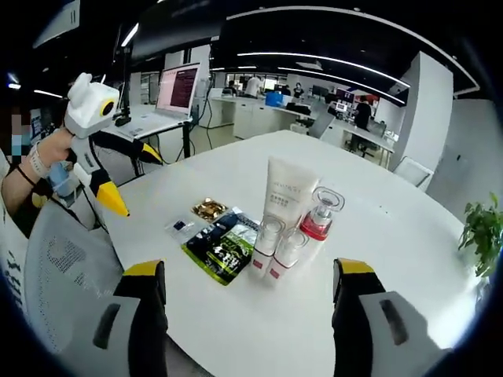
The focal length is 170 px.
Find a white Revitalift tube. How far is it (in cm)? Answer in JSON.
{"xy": [292, 184], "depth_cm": 18.1}
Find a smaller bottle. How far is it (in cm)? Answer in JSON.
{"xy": [271, 227], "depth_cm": 18.8}
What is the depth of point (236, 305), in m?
0.201
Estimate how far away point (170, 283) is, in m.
0.213
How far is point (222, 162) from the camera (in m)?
0.583
